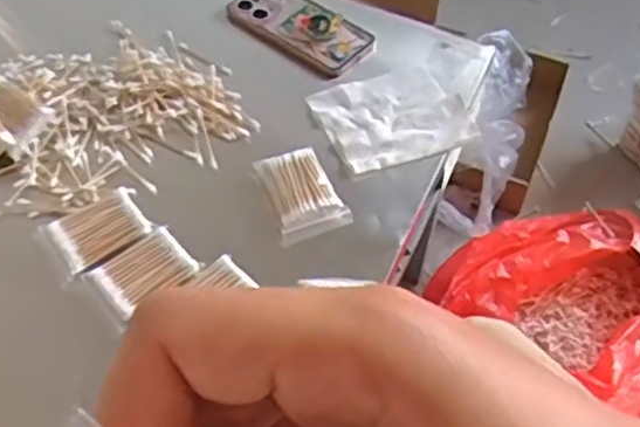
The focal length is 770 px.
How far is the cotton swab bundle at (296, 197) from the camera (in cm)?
72.8
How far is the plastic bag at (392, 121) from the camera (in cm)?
79.9
